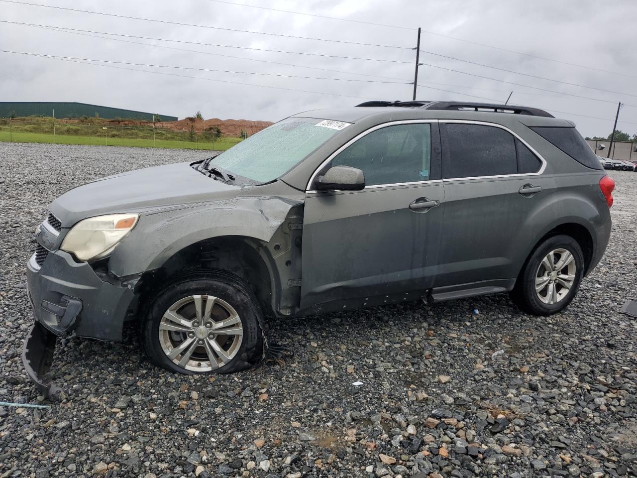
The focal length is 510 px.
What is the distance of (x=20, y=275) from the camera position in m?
5.40

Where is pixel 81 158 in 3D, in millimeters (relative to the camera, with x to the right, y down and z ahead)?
(-9454, -3204, 20359)

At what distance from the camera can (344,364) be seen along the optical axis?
3.80 meters

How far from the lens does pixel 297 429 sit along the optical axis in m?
2.99

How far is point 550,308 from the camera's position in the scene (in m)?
4.84

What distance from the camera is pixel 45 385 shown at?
10.2 ft

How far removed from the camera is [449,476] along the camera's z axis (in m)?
2.66

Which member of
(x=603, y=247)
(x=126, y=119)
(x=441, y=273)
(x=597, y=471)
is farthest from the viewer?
(x=126, y=119)

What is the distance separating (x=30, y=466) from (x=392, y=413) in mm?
2022

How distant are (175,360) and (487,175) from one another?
2881 mm

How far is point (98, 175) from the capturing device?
47.4 feet

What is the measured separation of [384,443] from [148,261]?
5.80ft

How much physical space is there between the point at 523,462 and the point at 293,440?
4.15ft

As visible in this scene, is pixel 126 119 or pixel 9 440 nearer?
pixel 9 440

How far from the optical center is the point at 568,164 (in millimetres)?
4668

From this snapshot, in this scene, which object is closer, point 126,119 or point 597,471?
point 597,471

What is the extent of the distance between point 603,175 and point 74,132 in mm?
47072

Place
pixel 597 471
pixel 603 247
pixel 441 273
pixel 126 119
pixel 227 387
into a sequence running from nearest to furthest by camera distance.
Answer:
1. pixel 597 471
2. pixel 227 387
3. pixel 441 273
4. pixel 603 247
5. pixel 126 119

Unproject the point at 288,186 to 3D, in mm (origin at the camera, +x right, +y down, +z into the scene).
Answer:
(-209, -365, 3553)

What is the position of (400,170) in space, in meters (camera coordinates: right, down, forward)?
(0.63, -0.53, 3.93)

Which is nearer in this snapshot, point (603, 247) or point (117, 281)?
point (117, 281)

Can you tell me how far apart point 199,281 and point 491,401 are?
82.5 inches

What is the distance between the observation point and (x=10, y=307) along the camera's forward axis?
455 centimetres
